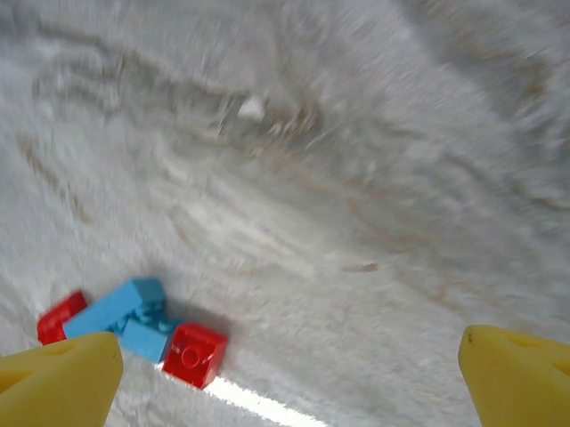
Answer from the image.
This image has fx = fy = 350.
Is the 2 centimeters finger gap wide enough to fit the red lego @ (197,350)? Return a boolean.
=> False
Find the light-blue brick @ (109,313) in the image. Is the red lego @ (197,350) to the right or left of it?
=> Right.
